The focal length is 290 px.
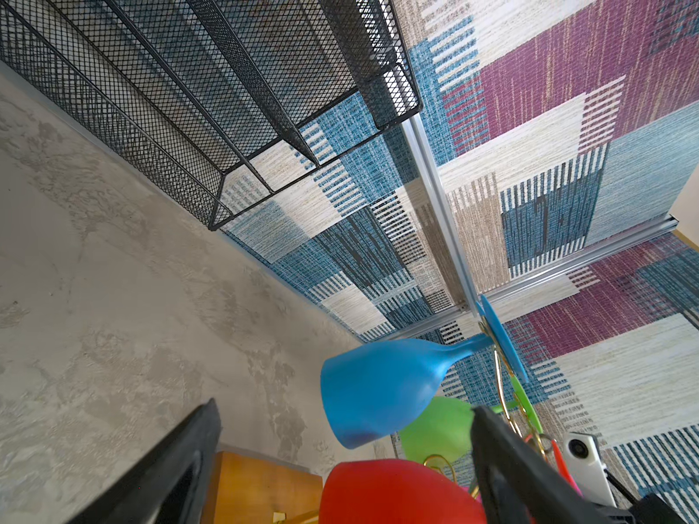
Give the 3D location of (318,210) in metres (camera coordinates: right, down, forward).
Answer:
(-0.065, -0.100, 0.596)

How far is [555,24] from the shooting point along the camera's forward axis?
1.355 ft

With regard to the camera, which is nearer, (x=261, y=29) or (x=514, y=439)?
(x=514, y=439)

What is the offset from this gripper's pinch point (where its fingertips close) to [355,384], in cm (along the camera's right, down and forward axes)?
(0.7, 5.4, 17.2)

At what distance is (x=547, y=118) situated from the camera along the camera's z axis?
524 mm

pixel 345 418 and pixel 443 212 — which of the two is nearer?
pixel 345 418

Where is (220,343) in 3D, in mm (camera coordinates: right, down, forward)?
(-189, 110, 427)

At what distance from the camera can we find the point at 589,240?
0.86m

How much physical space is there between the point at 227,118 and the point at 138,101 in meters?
0.10

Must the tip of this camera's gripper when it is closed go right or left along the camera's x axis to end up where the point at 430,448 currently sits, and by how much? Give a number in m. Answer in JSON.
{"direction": "right", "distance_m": 0.109}

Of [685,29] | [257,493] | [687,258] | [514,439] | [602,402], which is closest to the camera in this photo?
[514,439]

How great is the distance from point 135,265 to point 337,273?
46.2 centimetres

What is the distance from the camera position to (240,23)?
0.35 m

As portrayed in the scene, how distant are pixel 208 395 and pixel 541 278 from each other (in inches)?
37.86

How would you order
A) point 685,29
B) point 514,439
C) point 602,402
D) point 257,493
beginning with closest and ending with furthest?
1. point 514,439
2. point 257,493
3. point 685,29
4. point 602,402

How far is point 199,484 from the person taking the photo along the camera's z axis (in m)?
0.08

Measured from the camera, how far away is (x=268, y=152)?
487 millimetres

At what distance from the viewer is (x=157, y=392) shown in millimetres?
319

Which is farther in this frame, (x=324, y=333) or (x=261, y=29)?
(x=324, y=333)

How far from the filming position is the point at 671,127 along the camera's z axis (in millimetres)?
587

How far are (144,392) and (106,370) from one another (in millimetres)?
43

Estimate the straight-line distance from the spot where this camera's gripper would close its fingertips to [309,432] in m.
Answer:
0.50

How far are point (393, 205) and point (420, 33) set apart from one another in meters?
0.29

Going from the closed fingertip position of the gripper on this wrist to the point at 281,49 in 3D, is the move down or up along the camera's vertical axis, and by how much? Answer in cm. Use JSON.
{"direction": "up", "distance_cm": 31.2}

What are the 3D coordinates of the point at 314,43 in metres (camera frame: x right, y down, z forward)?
(-0.047, -0.271, 0.380)

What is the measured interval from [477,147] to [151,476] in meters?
0.61

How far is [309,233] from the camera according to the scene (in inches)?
25.15
